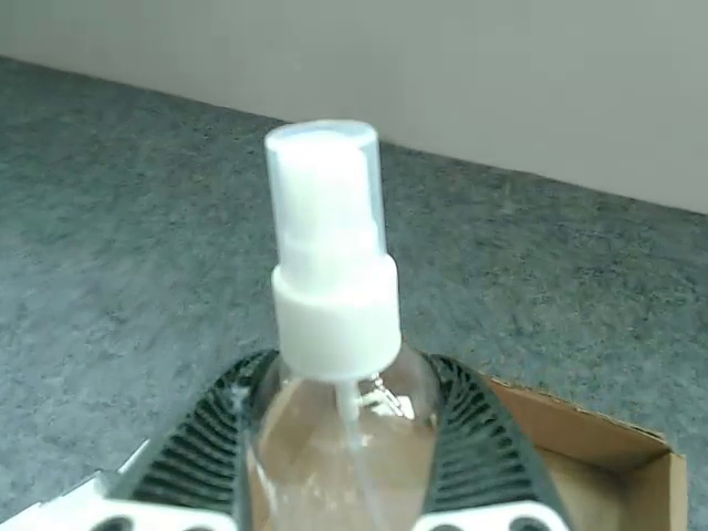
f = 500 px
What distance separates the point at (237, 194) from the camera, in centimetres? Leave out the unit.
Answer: 34.3
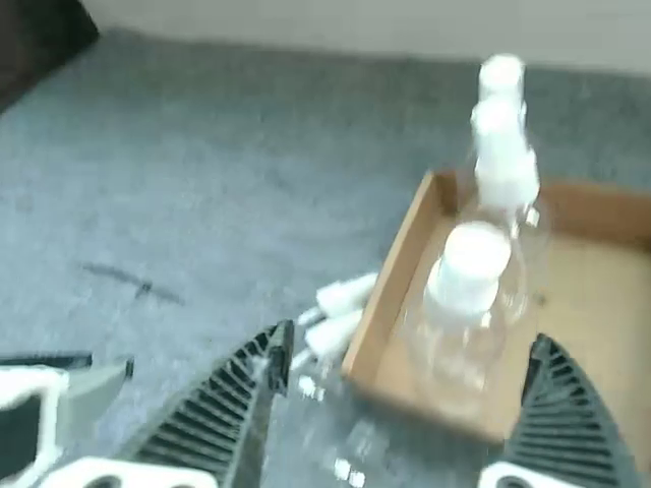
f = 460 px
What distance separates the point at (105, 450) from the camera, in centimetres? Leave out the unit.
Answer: 28.0
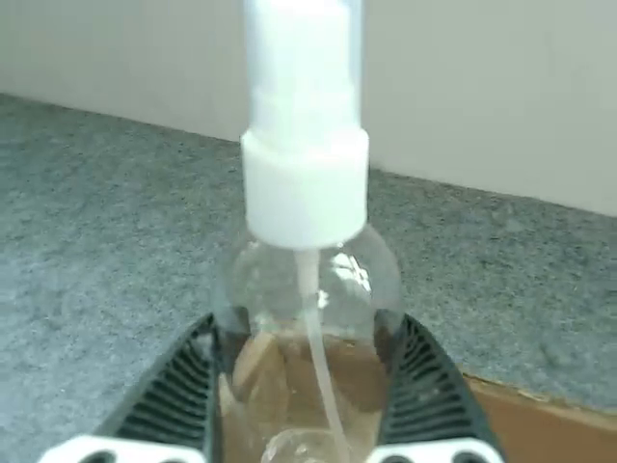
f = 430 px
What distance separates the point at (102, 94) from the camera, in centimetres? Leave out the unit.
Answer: 39.4
